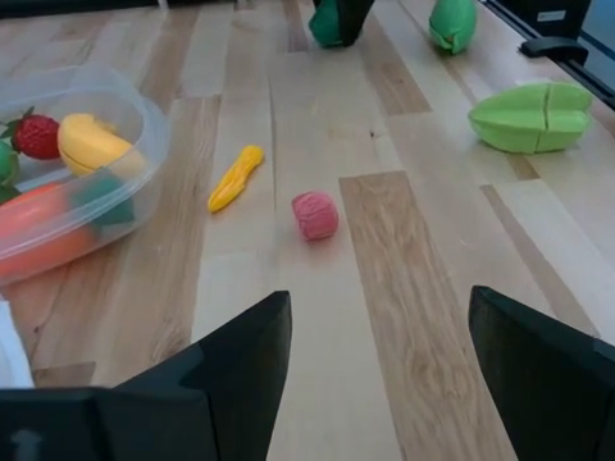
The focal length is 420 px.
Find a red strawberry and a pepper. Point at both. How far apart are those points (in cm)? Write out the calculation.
Red strawberry: pixel (32, 129), depth ≈ 29.2 cm
Pepper: pixel (228, 190), depth ≈ 27.5 cm
Offset in the image plane ≈ 15.2 cm
Depth offset = 29.2 - 27.5 = 1.7 cm
Distance = √(offset in the image plane² + depth offset²) = √(15.2² + 1.7²) = 15.3 cm
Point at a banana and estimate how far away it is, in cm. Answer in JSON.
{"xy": [92, 146], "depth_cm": 26.5}
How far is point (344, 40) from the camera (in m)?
0.444
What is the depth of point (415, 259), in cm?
23.8
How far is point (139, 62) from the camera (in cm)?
44.8
